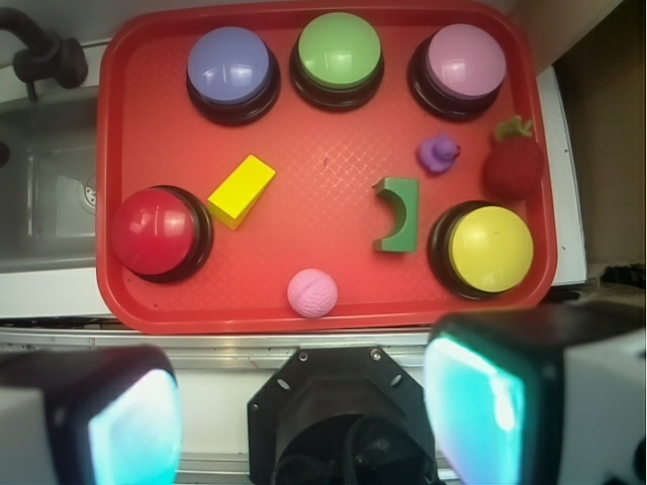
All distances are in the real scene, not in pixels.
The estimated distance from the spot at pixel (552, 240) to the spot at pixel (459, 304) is 4.1 inches.
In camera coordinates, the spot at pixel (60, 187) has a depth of 12.4 inches.
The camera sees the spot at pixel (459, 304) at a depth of 11.8 inches.
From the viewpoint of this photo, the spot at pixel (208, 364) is 11.7 inches away.
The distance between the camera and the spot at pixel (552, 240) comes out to 11.5 inches.
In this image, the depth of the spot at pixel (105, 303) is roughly 11.5 inches.
